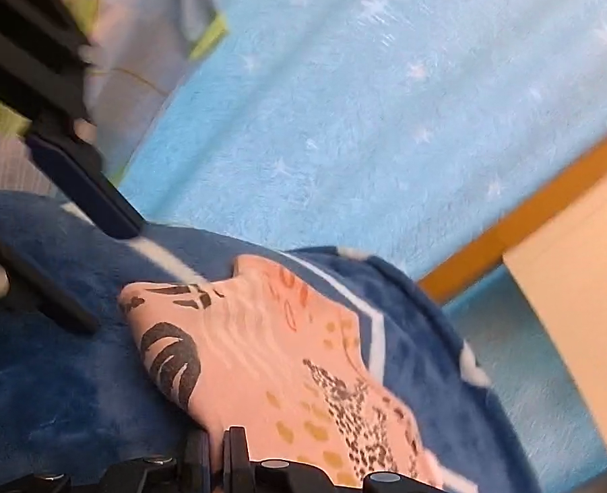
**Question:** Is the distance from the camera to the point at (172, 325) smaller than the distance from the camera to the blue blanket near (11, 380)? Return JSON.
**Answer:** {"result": false}

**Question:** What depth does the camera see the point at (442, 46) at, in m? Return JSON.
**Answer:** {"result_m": 0.477}

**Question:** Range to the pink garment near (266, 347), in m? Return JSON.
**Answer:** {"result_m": 0.228}

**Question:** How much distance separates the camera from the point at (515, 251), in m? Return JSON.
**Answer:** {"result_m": 0.466}

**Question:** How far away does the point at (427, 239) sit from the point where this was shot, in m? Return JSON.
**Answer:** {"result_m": 0.508}

